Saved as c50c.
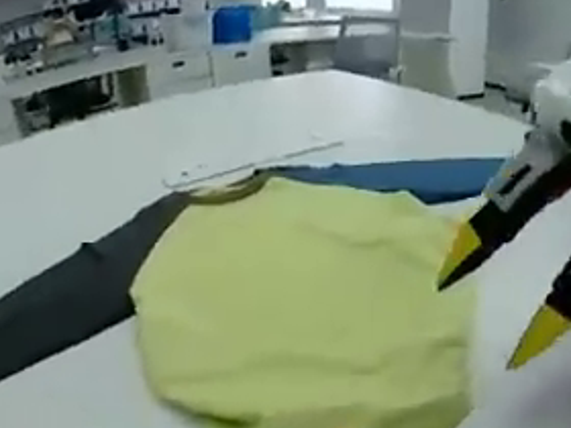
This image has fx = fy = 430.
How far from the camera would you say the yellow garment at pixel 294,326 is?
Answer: ~31.6 cm
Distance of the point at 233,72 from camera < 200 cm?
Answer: no
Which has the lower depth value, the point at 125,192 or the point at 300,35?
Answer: the point at 125,192
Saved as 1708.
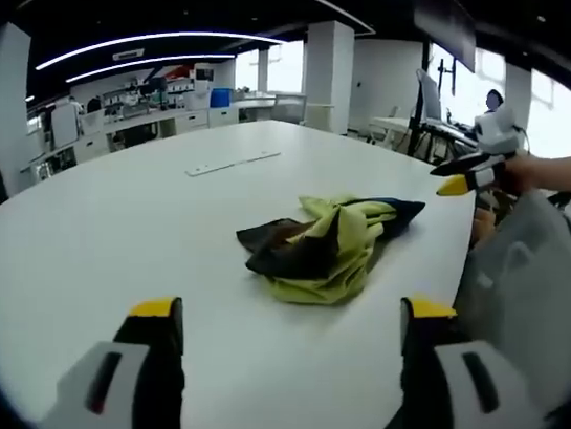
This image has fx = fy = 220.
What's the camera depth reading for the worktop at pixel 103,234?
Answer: ~29.7 cm
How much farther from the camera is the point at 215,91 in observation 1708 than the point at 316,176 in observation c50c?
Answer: 179.4 cm
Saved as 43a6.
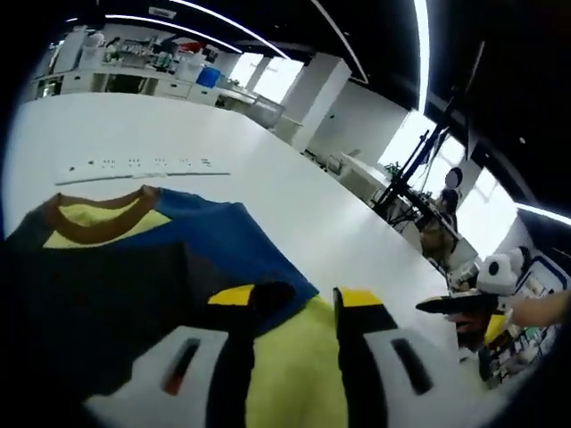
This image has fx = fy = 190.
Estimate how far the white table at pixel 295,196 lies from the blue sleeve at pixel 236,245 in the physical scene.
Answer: ~20.7 cm
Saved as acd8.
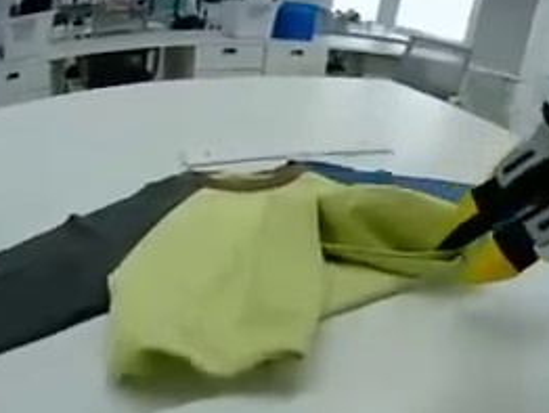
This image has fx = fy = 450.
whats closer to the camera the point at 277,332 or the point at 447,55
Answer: the point at 277,332
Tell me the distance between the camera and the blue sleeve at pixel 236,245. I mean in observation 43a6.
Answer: ~18.7 cm
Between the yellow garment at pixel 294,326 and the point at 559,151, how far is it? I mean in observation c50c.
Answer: ~22.6 cm
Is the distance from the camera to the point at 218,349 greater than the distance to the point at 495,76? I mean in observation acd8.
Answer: no
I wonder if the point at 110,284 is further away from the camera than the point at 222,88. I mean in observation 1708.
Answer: no
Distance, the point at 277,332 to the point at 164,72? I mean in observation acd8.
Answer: ~301.5 cm
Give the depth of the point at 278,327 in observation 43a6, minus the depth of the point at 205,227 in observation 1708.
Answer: -20.2 cm
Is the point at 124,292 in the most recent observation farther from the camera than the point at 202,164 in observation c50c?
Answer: no
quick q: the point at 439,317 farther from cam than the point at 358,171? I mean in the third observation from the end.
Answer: no
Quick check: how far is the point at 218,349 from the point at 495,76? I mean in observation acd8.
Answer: ~389.2 cm
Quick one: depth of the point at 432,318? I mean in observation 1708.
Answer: ~8.0 cm
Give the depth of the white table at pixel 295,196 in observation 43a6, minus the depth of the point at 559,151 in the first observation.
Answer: 14.6 cm
